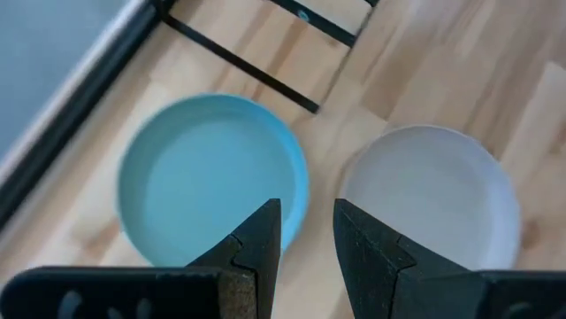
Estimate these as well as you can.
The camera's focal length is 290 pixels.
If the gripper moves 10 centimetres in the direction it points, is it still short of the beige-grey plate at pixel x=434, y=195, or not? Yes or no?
Yes

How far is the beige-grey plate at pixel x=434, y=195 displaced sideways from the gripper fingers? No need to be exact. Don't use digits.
Fifteen centimetres right

